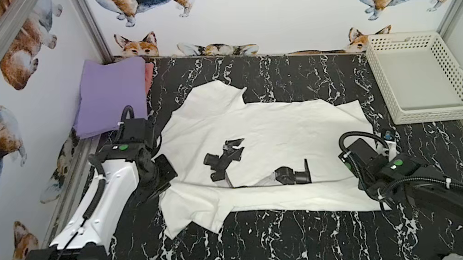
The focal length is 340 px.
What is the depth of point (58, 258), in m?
0.42
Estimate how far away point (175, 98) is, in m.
1.13
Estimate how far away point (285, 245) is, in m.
0.83
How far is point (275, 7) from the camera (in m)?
1.12
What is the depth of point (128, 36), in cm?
120.7
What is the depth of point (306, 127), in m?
1.05
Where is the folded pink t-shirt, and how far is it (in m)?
(149, 67), 1.182 m
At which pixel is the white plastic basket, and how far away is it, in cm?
(408, 64), 122.8 cm
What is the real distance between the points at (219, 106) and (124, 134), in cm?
43.8
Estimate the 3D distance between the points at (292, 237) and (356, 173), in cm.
27.2
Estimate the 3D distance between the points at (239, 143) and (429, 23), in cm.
77.2
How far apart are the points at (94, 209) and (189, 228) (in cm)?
42.5
